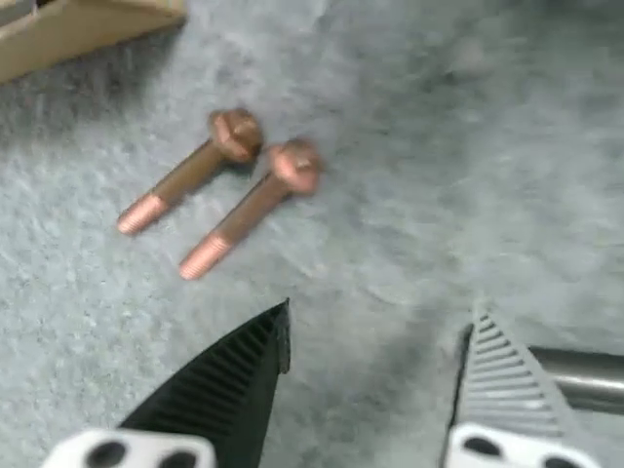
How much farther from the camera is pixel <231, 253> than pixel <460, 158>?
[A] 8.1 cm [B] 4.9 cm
B

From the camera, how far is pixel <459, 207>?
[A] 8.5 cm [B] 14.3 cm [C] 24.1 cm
B

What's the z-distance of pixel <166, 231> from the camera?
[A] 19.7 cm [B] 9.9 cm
A

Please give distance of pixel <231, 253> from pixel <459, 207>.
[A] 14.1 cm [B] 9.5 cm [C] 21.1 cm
B

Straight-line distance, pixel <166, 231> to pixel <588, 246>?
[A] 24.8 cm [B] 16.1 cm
B

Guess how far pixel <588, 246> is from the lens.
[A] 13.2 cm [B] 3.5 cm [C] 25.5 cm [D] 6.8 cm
A

